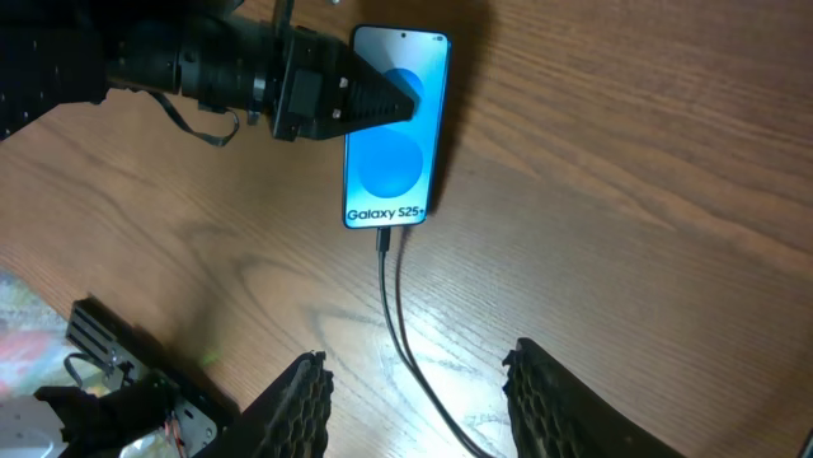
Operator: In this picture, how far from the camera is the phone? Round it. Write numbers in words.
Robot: thirty-four centimetres
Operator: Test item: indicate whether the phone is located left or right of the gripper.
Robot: left
